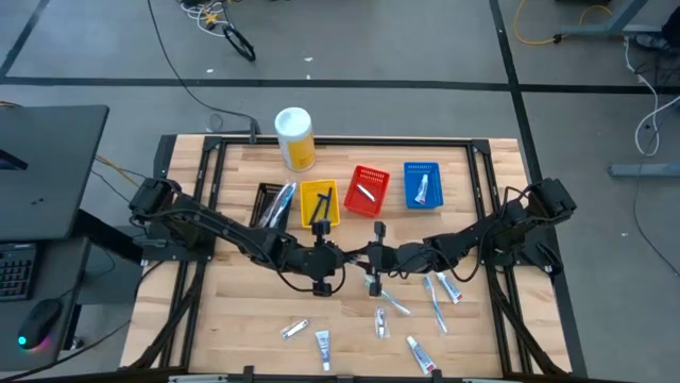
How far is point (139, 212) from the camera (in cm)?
66.2
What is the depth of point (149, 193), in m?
0.67
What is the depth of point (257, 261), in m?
0.71
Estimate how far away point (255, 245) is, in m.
0.70
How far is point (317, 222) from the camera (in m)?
0.84
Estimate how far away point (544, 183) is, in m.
0.69
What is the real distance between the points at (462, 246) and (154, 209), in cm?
65.4
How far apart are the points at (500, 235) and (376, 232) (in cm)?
33.8
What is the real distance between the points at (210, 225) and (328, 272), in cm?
30.5
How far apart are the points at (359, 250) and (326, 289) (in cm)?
12.9
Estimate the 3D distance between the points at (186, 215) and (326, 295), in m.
0.36
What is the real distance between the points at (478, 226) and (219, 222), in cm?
54.3
